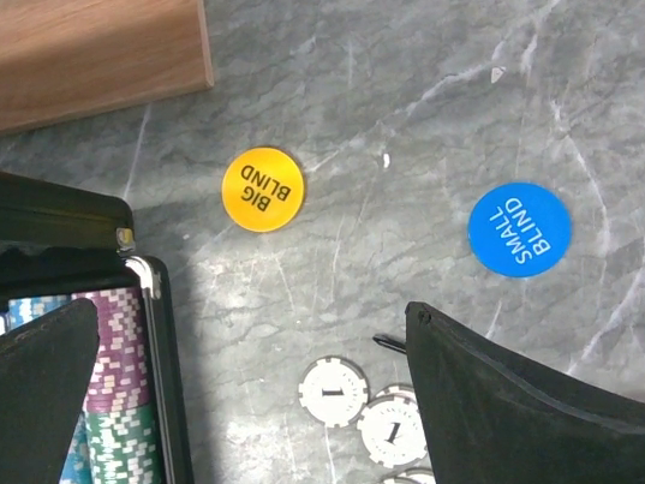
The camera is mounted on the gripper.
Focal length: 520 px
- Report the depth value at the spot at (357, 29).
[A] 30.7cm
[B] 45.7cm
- [A]
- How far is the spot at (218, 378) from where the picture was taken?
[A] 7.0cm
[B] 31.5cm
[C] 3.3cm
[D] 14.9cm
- [B]
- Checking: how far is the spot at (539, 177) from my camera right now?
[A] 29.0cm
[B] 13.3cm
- [A]
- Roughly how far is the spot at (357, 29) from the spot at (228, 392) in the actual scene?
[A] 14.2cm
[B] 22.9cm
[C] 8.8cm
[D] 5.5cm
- [B]
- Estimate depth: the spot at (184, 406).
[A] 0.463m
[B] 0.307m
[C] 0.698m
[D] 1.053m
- [B]
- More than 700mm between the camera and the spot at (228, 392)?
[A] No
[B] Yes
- [A]
